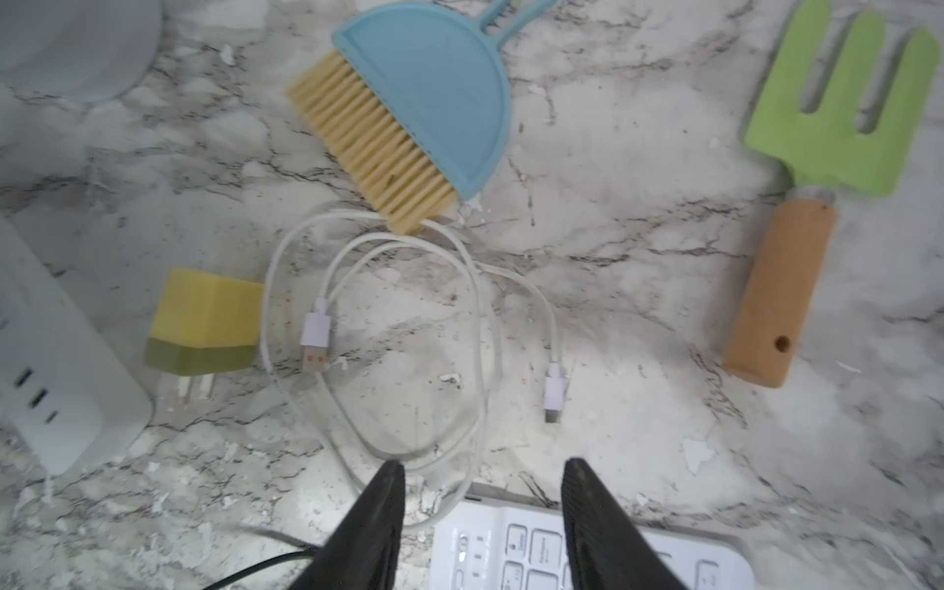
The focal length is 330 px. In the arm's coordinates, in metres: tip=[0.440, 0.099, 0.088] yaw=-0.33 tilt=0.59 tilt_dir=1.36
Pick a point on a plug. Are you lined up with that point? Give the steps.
Plug: pixel (316, 333)
Going straight down, the gripper lands at: (488, 416)
Offset right in the image ≈ -0.089 m
Offset up in the image ≈ 0.039 m
Image right, in the arm's axes = (cos(yaw), sin(yaw)) = (cos(-0.33), sin(-0.33)) = (0.946, -0.324)
Image up, in the arm's axes = (-sin(yaw), cos(yaw)) = (0.324, 0.946)
Move = offset right * image right + offset up * image up = -0.089 * (0.946, -0.324) + 0.039 * (0.324, 0.946) = (-0.072, 0.066) m
Target = tip + move = (0.440, 0.099) + (-0.072, 0.066) = (0.368, 0.165) m
Length of the move = sqrt((-0.072)^2 + 0.066^2) = 0.098 m
Lined up (within 0.02 m)? 0.098 >= 0.02, so no
